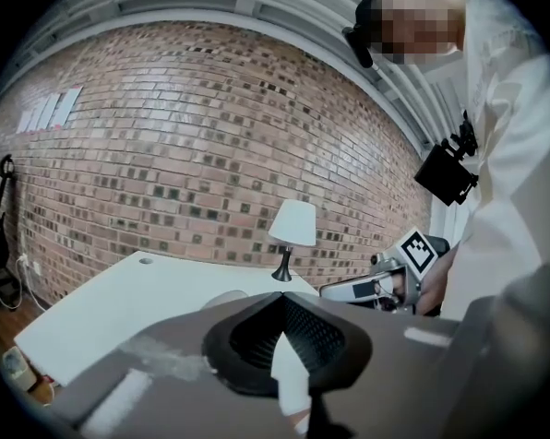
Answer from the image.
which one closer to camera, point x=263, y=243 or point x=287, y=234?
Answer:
Point x=287, y=234
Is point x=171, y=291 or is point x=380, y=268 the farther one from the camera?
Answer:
Point x=171, y=291
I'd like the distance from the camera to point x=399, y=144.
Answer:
42.4 inches
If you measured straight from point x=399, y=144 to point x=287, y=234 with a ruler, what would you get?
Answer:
64.4 inches
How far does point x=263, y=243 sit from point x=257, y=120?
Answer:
24.9 inches
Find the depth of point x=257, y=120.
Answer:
24.6 inches
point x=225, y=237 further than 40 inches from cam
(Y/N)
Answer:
N
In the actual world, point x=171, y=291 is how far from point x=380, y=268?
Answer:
20.8 inches
